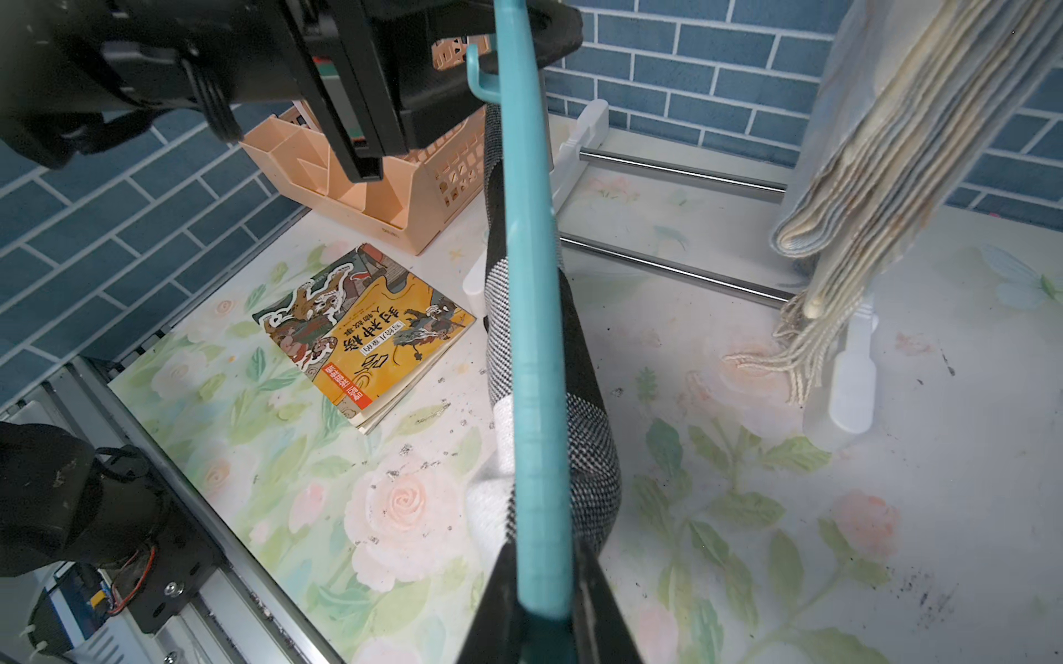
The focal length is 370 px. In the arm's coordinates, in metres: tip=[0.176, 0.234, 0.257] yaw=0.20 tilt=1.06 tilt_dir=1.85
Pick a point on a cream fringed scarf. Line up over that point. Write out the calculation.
Cream fringed scarf: pixel (932, 72)
Where the gripper would land: (539, 558)
Offset right in the image ≈ 0.180 m
Offset up in the image ≈ 0.183 m
Image right, in the arm's axes = (cos(yaw), sin(yaw)) = (cos(0.20), sin(0.20)) = (0.980, 0.199)
Image up, in the arm's axes = (-sin(yaw), cos(yaw)) = (-0.199, 0.980)
Move = offset right × image right + offset up × image up = 0.180 × (0.980, 0.199) + 0.183 × (-0.199, 0.980) = (0.140, 0.215) m
Target = tip + move = (0.176, 0.234) + (0.140, 0.215) = (0.316, 0.449) m
Distance to move = √(0.140² + 0.215²) = 0.257 m
Lined up before moving (within 0.02 m)? 0.257 ≥ 0.02, so no
